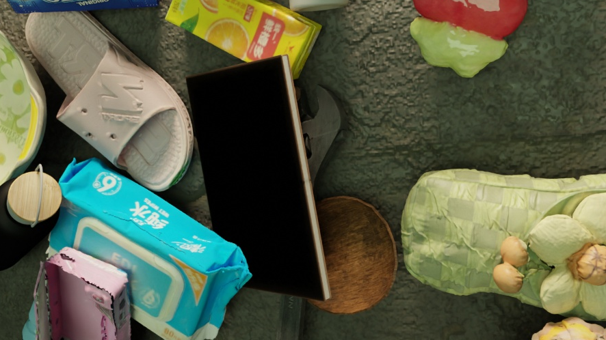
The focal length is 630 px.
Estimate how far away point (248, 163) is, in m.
0.569
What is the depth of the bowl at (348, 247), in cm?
56.6
